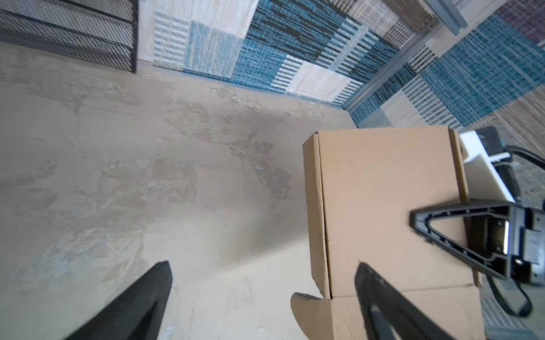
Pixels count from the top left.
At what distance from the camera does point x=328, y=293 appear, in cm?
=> Looks like 17.8 centimetres.
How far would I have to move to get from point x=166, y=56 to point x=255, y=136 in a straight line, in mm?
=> Best guess: 274 millimetres.
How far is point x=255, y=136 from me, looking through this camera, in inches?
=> I'd estimate 18.9 inches.
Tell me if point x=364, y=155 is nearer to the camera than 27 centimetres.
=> yes
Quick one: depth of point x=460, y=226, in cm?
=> Roughly 19.3 centimetres from the viewpoint.
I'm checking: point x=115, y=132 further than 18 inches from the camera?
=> no
